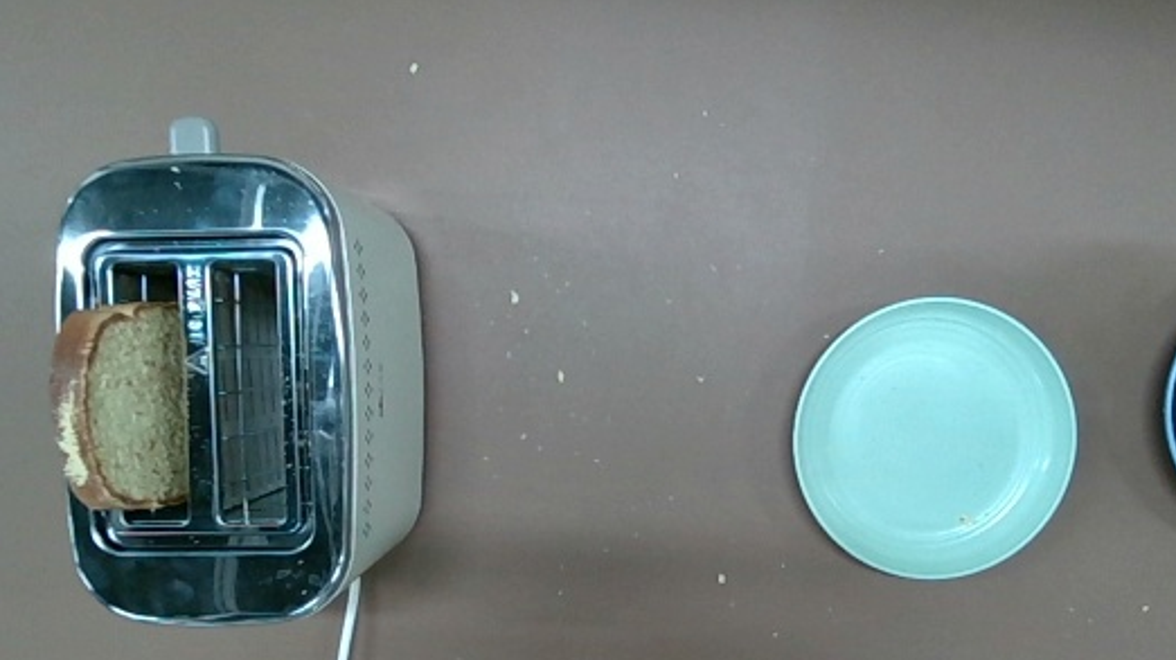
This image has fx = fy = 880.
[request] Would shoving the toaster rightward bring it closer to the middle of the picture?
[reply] yes
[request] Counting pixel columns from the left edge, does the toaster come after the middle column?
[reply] no
